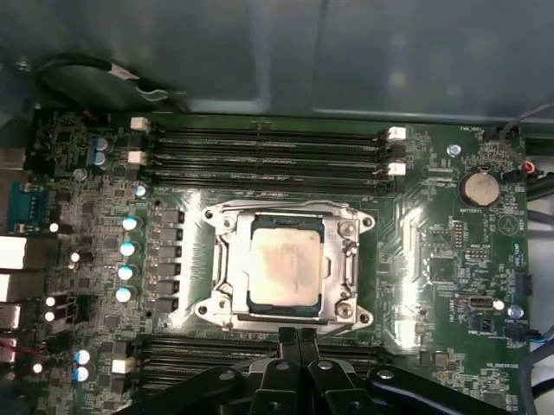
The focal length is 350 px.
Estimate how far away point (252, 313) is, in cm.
19.5
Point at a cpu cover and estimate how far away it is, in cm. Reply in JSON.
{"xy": [355, 251], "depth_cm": 19.7}
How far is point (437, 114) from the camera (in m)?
0.20
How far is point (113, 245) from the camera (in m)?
0.20
